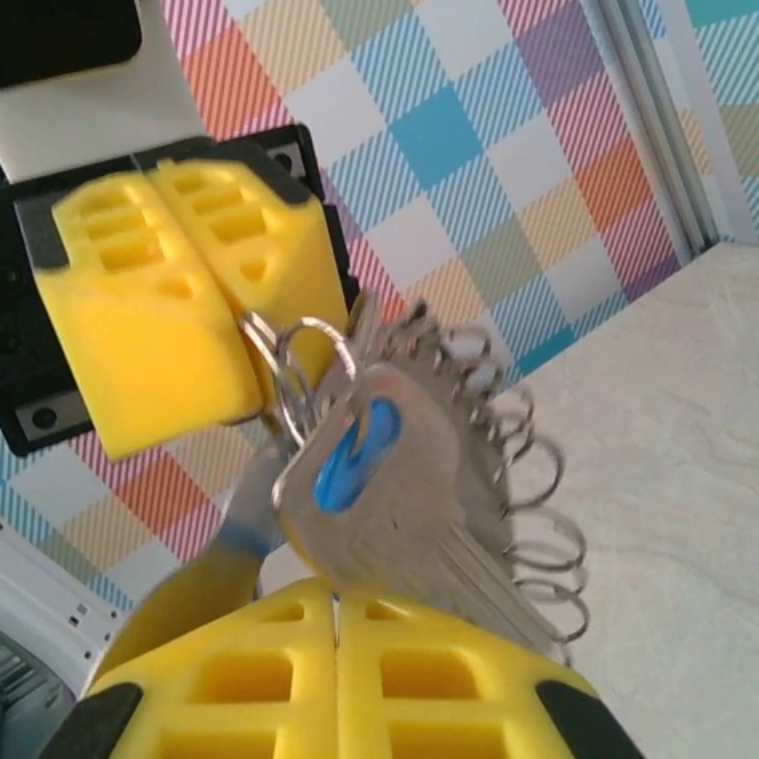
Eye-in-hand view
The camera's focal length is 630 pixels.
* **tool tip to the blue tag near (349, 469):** 2 centimetres.
